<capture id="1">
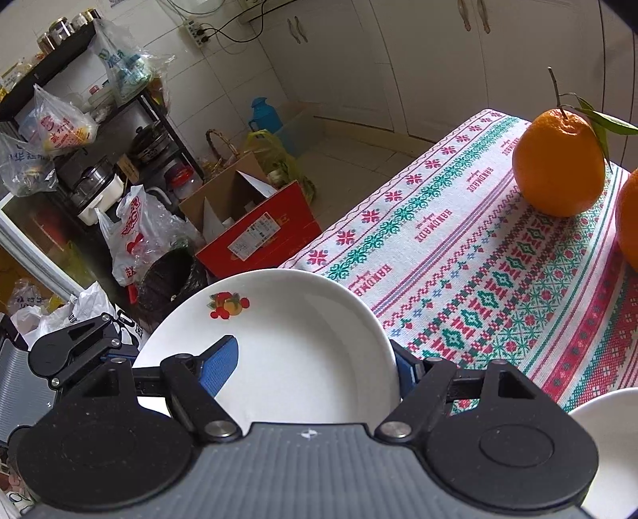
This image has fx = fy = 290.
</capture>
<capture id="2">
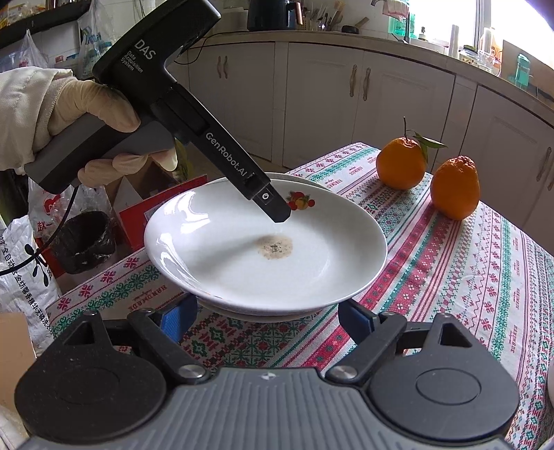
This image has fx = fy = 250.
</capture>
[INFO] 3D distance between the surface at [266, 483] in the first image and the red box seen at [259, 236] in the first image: 710 mm
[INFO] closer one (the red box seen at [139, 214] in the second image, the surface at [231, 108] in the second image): the red box seen at [139, 214] in the second image
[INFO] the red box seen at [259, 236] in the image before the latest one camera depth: 731 mm
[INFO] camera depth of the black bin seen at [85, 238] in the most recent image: 798 mm
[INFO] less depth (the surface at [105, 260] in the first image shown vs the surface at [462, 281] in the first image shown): the surface at [462, 281] in the first image shown
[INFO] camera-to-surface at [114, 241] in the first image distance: 990 mm
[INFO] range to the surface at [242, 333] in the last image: 188 mm
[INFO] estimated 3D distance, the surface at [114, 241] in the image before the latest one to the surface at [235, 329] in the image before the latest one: 1103 mm
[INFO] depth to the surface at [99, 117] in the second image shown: 130 mm
